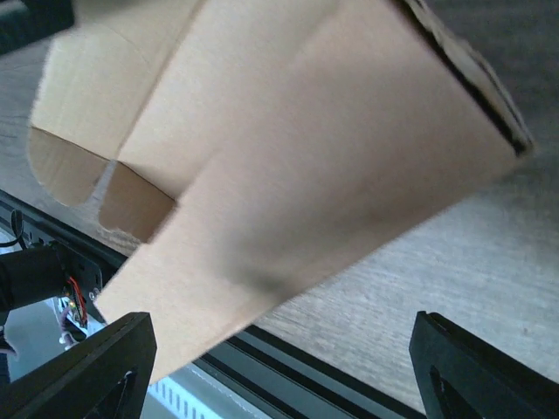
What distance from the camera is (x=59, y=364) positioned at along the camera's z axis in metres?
0.064

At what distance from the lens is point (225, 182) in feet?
0.339

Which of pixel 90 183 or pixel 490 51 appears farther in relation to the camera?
pixel 90 183

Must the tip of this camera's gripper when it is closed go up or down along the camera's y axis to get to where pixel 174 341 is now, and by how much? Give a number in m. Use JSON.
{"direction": "down", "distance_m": 0.021}

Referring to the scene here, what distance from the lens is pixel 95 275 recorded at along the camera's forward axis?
35.7 centimetres

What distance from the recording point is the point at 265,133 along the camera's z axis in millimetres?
92

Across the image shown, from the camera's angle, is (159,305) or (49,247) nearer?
(159,305)

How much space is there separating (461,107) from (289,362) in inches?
8.05

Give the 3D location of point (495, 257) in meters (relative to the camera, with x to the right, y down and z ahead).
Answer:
(0.096, 0.021, 0.149)

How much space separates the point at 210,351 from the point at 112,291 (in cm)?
14.7

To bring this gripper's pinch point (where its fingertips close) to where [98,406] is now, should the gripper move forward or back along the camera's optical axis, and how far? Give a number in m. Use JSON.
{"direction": "back", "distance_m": 0.018}

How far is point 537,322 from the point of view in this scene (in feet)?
0.470

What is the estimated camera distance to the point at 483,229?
0.492 ft

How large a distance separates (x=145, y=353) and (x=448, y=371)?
79 millimetres

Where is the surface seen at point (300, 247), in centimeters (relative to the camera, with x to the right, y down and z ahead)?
(0.6, 1.1, 9.7)

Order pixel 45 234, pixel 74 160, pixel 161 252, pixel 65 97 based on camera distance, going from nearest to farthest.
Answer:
pixel 161 252, pixel 65 97, pixel 74 160, pixel 45 234

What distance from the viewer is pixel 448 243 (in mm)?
159

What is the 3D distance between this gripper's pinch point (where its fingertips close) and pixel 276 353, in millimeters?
154

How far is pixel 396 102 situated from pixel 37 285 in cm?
42.7

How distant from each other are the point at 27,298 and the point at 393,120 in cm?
43.2

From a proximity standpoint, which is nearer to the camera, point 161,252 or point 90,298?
point 161,252

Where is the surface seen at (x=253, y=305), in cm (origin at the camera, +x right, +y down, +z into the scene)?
(-0.8, 3.2, 11.4)

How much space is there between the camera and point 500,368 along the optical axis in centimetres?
6.3

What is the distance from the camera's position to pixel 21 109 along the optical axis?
0.440 m

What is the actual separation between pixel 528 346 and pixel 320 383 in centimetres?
12.0

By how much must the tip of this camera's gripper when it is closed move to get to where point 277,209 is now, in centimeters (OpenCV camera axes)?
(-0.2, -3.5, 0.1)

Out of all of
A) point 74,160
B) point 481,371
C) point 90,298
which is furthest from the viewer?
point 90,298
